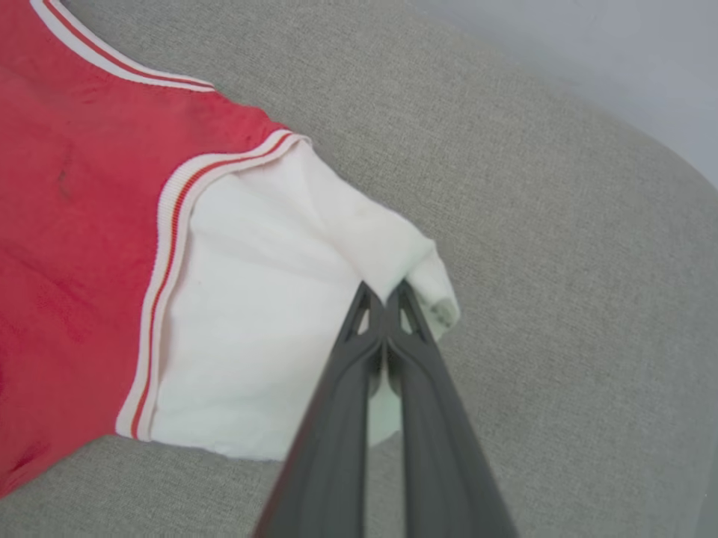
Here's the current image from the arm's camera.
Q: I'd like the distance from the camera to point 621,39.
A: Looks like 341 millimetres.
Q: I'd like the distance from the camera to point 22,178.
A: Looks like 195 millimetres.
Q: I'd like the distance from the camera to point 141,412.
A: Looks like 183 millimetres.
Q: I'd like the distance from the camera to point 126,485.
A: Looks like 189 millimetres.
